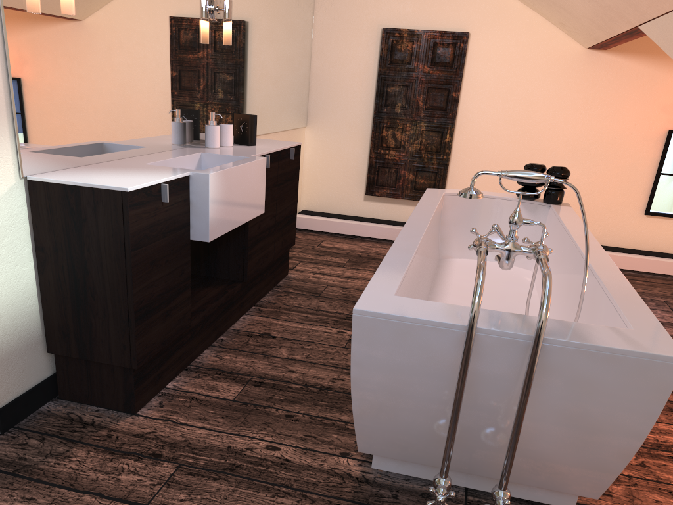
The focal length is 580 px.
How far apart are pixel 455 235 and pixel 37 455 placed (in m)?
2.37

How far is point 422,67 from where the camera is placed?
4474 millimetres

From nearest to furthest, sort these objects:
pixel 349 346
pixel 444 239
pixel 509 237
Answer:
pixel 509 237, pixel 349 346, pixel 444 239

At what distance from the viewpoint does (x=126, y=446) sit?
198cm

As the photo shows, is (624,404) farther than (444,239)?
No

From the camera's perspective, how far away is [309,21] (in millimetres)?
4503

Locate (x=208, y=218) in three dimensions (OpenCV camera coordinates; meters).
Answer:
(-0.49, -0.22, 2.24)

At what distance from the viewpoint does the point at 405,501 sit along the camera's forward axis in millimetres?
1823

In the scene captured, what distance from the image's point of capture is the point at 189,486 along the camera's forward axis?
181 centimetres

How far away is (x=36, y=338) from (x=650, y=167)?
423cm

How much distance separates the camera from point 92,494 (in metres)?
1.75

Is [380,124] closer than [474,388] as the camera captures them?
No

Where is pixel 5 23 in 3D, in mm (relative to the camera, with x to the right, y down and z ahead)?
(-977, -745, 1719)

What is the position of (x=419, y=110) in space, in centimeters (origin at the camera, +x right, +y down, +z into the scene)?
(65, -129, 456)

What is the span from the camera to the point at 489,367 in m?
1.50

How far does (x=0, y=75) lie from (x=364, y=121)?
3313 millimetres

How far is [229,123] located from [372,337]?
221 cm

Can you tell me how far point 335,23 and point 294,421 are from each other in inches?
137

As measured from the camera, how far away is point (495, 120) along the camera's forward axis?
177 inches

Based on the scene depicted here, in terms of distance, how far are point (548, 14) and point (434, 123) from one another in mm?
1078

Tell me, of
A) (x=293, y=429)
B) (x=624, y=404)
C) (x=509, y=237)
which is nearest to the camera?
(x=624, y=404)

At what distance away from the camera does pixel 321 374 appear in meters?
2.54

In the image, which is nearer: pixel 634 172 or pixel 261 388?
pixel 261 388
